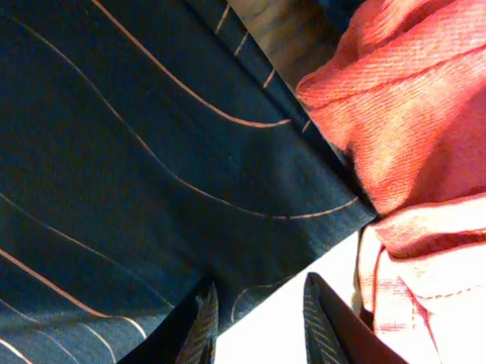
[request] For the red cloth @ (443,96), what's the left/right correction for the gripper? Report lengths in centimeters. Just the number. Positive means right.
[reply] +3.4
